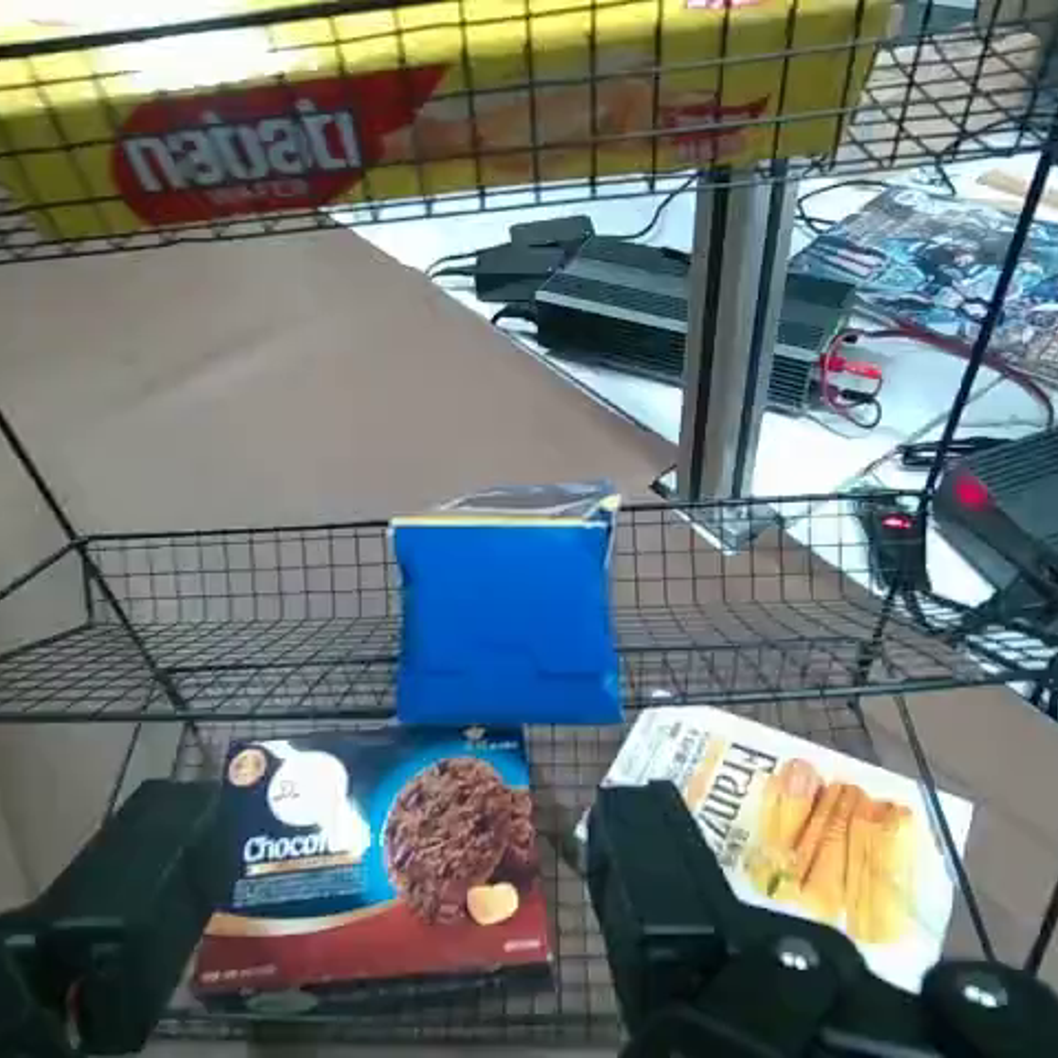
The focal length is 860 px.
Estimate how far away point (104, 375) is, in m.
0.83
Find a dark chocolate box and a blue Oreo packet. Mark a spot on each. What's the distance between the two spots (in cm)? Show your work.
Dark chocolate box: pixel (382, 858), depth ≈ 39.4 cm
Blue Oreo packet: pixel (505, 567), depth ≈ 21.5 cm
Gap in the image plane ≈ 14.9 cm
Depth gap = 39.4 - 21.5 = 17.9 cm
Straight-line distance = √(gap in the image plane² + depth gap²) = √(14.9² + 17.9²) = 23.3 cm
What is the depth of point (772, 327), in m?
0.50
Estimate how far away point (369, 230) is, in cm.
98.6
